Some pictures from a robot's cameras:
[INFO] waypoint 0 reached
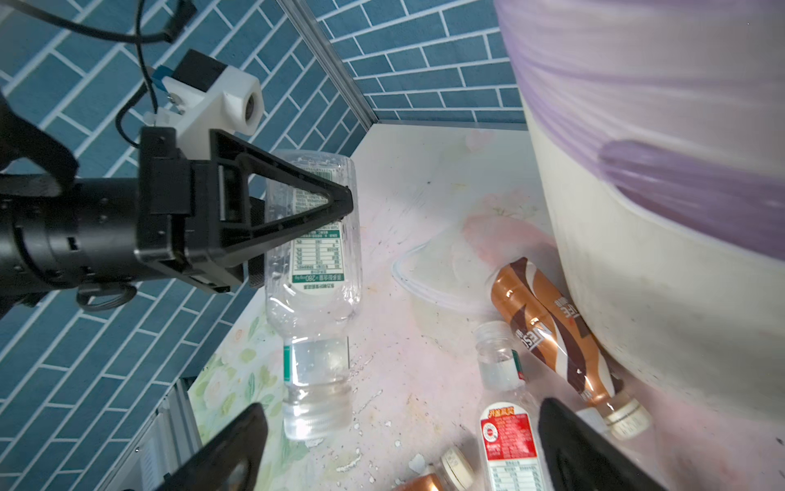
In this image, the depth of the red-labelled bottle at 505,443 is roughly 230 millimeters.
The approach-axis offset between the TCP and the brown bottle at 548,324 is 141 millimeters.
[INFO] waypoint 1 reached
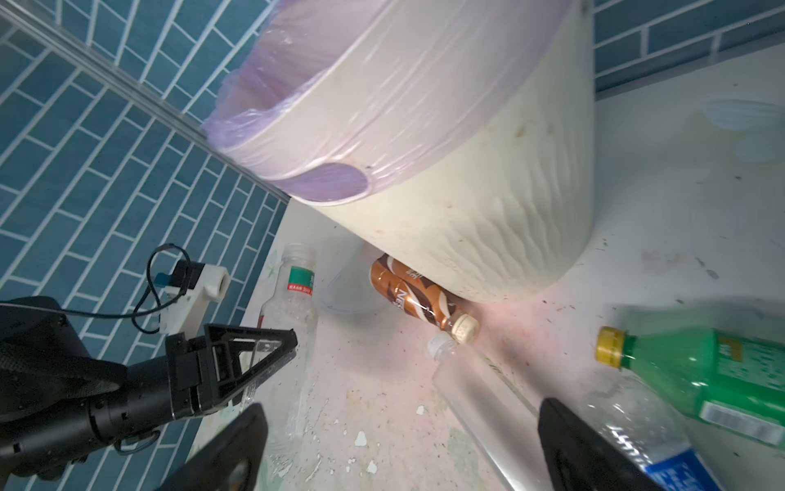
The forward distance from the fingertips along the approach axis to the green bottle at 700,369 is 71 millimeters.
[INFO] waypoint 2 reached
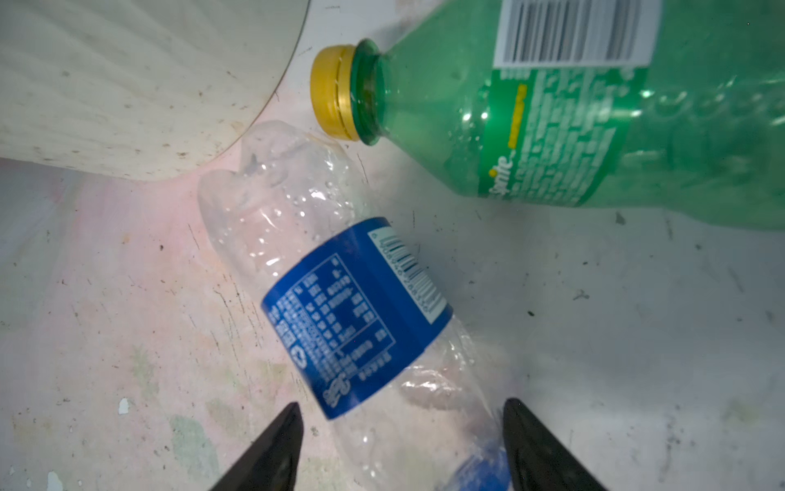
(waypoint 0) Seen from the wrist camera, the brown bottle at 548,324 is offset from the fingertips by 142 millimeters right.
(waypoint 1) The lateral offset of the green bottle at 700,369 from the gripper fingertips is 205 millimeters right.
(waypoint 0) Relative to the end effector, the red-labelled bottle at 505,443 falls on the right.
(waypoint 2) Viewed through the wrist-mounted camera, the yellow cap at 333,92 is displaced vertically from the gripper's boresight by 92 millimeters up.
